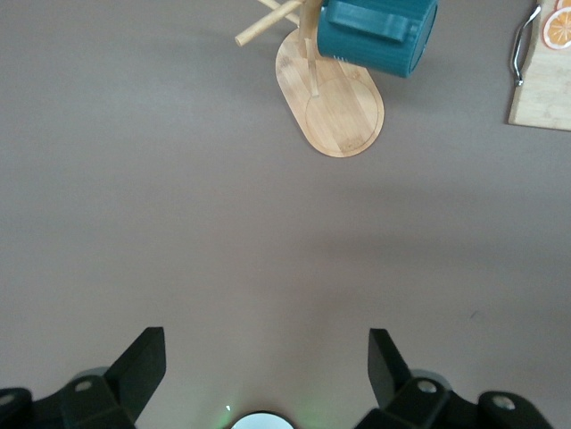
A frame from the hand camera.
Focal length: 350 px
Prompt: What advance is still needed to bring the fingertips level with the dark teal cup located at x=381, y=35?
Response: 16 centimetres

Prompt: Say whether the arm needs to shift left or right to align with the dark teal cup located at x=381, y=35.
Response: right

